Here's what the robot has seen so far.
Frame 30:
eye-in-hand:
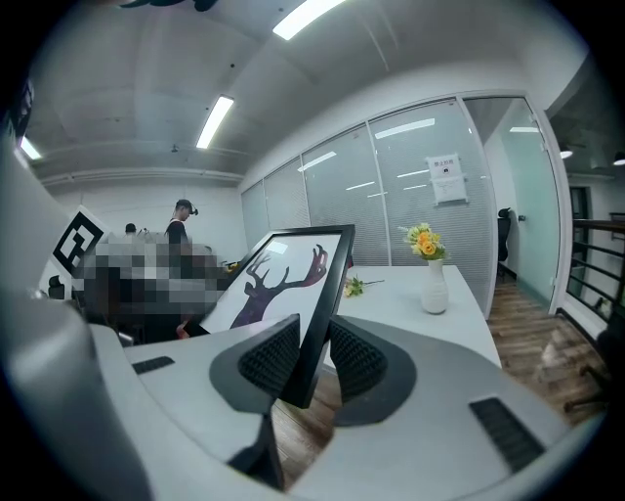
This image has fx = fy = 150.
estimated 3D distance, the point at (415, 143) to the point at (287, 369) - 186 cm.
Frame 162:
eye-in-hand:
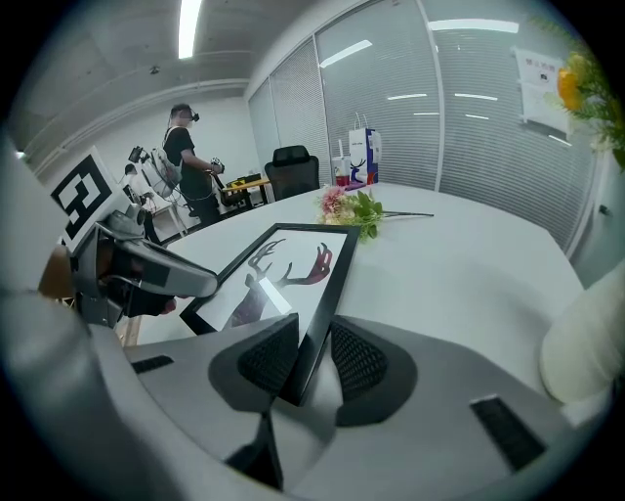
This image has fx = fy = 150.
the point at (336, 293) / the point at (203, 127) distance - 399 cm.
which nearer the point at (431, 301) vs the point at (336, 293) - The point at (336, 293).
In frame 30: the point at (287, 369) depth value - 9 cm.
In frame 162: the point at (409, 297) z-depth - 16 cm.
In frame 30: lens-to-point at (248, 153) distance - 295 cm.
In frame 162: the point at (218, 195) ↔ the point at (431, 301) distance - 343 cm.
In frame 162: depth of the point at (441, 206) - 38 cm.
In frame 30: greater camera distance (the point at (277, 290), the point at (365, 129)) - The point at (365, 129).
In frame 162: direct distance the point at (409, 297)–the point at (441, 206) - 42 cm.
